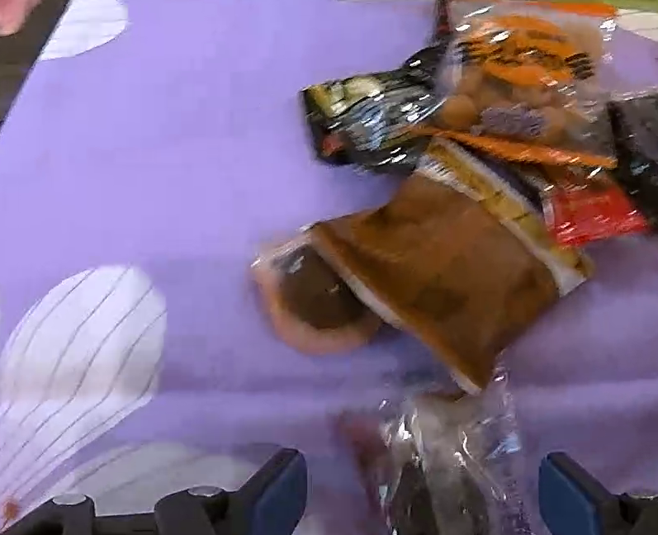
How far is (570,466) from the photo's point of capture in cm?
11.8

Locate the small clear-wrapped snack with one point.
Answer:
(448,494)

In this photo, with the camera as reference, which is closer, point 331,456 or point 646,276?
point 331,456

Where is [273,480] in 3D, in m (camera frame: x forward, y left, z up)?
(0.117, 0.012, -0.042)

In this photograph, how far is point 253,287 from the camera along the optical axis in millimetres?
199

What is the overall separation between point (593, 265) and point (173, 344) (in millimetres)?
137

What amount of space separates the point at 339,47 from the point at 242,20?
56mm

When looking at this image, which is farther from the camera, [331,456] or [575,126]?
[575,126]

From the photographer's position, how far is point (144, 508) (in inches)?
6.33

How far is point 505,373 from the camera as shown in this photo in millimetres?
170

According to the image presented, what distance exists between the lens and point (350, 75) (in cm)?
25.4

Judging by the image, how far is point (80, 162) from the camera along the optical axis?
9.55 inches

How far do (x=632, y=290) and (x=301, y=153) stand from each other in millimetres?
128

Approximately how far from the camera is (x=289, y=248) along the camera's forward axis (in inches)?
7.83

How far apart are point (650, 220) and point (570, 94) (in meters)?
0.052

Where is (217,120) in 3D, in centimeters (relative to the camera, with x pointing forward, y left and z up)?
(24.6, 4.6, 6.0)

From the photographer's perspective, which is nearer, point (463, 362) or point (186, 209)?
point (463, 362)

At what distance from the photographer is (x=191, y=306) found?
0.647ft
